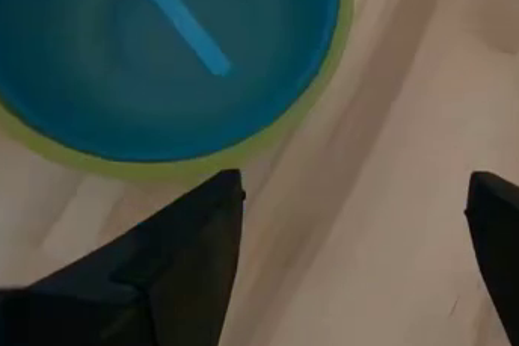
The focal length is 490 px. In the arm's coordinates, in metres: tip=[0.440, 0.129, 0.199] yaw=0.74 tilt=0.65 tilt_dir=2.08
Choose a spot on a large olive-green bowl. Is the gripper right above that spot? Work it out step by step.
Large olive-green bowl: at (319, 83)
Where the gripper would land: (285, 233)
Gap right in the image ≈ 0.008 m
Gap up in the image ≈ 0.068 m
Image right, in the arm's axes = (cos(yaw), sin(yaw)) = (cos(0.74), sin(0.74)) = (0.738, 0.674)
Image up, in the arm's axes = (-sin(yaw), cos(yaw)) = (-0.674, 0.738)
Move = gap right × image right + gap up × image up = 0.008 × (0.738, 0.674) + 0.068 × (-0.674, 0.738) = (-0.040, 0.056) m
New position = tip + move = (0.440, 0.129) + (-0.040, 0.056) = (0.400, 0.185) m
Distance to move = √((-0.040)² + 0.056²) = 0.069 m
Lined up (within 0.02 m)? 0.069 ≥ 0.02, so no
